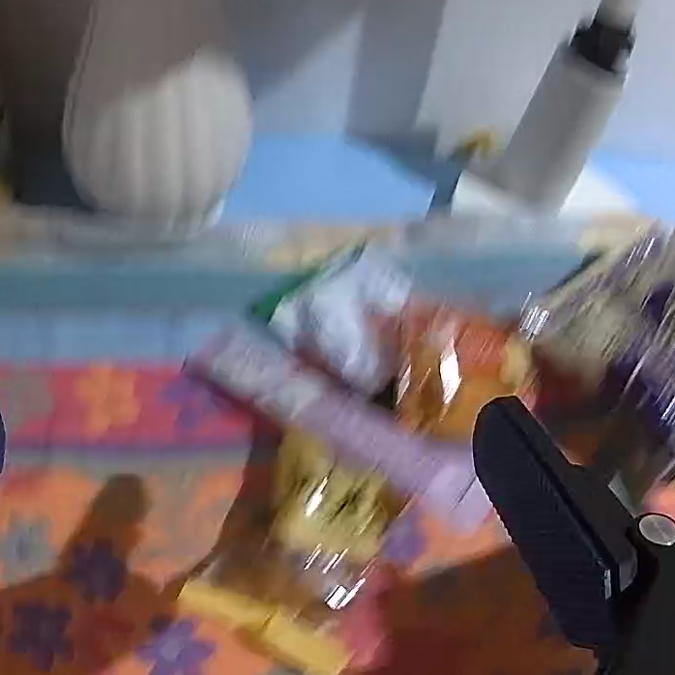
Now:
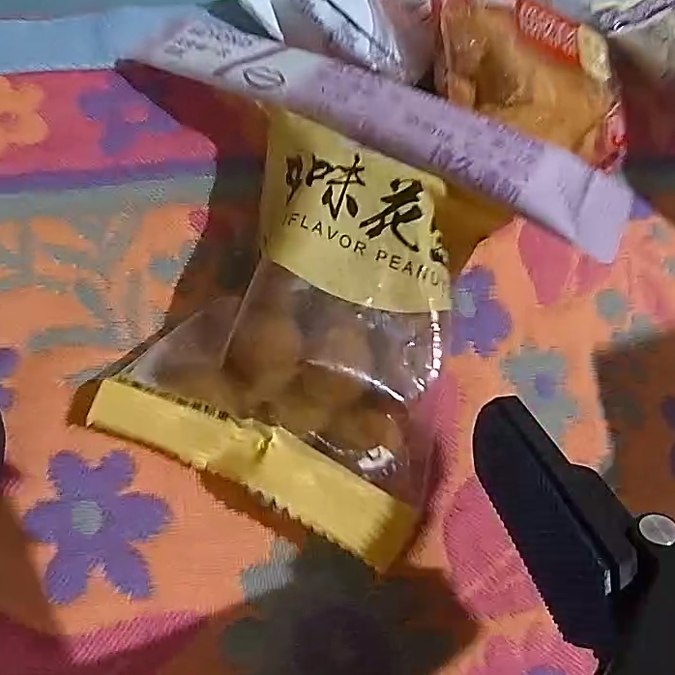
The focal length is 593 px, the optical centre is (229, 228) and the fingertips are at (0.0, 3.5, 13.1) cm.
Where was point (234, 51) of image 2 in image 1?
[264, 374]
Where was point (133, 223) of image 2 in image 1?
[198, 481]
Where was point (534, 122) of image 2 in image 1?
[455, 425]
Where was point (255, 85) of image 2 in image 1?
[276, 412]
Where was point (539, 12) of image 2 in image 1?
[475, 332]
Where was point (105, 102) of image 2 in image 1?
[178, 395]
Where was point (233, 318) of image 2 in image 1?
[257, 552]
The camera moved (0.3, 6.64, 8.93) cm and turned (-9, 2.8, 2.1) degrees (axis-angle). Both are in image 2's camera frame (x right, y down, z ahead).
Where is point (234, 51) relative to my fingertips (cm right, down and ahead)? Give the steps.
Match in image 1: (264, 374)
Lens distortion: small
Corrected for the turn = (264, 374) rotated by (9, -2.8, -2.1) degrees = (238, 277)
Parallax in y = 277 - 51 = 226 px
Pixels from centre = 277 - 228 = 49 px
Depth = (focal length × move down - pixels from centre × move ahead) / parallax = (593 × 6.64 - 49 × 8.93) / 226 = (3937.52 - 437.57) / 226 = 3499.95 / 226 = 15.5 cm
Right of the camera ≈ 0.1 cm
Down from the camera ≈ -4.8 cm
From the fingertips = (right, down, depth) - fingertips = (0.1, -4.8, 15.5) - (0.0, 3.5, 13.1) = (0.1, -8.3, 2.4) cm
If I closed now, would that point be between the fingertips? no
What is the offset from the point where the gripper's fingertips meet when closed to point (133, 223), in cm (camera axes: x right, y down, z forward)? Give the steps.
Match in image 1: (198, 481)
Lens distortion: too large to triangulate
Depth ≈ 14.3 cm
Right of the camera = (x - centre x) × depth / focal length = (133 - 229) × 14.3 / 593 = -2.3 cm
Down from the camera = (y - centre y) × depth / focal length = (223 - 228) × 14.3 / 593 = -0.1 cm
From the fingertips = (right, down, depth) - fingertips = (-2.3, -0.1, 14.3) - (0.0, 3.5, 13.1) = (-2.3, -3.6, 1.2) cm
If I closed now, would that point be between the fingertips? no
